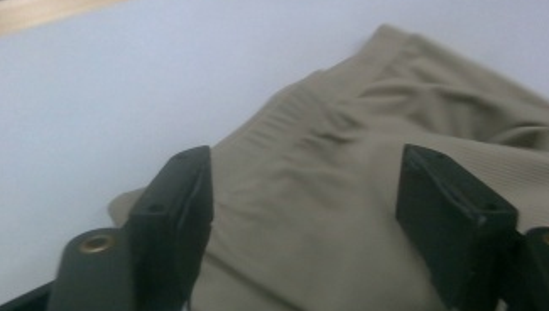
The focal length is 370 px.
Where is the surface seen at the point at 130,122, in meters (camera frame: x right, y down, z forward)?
(-0.091, -0.021, 0.231)

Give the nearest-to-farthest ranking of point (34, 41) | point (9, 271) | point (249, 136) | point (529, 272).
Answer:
point (529, 272), point (9, 271), point (249, 136), point (34, 41)

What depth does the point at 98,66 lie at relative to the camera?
0.865 ft

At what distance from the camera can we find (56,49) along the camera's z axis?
0.894ft

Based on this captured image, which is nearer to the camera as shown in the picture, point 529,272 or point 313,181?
point 529,272

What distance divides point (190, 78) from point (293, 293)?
16.8 cm

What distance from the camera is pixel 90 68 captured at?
0.859ft

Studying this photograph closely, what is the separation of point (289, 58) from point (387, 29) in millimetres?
93

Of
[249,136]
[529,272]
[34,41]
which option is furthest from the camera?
[34,41]

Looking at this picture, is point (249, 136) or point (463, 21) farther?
point (463, 21)

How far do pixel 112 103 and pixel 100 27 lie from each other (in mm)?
97

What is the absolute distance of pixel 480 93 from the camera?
0.844ft

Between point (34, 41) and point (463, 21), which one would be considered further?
point (463, 21)

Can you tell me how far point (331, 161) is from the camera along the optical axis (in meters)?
0.217

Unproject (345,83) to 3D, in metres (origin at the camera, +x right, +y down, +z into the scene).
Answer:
(0.051, -0.052, 0.263)

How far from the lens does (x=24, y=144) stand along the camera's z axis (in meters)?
0.212

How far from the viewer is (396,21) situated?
34.7 centimetres

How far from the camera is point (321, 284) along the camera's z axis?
17.2 cm

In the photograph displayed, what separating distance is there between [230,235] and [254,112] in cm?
9.5

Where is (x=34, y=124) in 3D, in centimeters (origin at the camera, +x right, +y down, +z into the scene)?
(-14.8, -1.9, 22.3)

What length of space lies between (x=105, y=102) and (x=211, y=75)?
75 mm

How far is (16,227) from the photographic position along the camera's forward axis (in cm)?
17.8

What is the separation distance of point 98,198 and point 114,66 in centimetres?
11.6
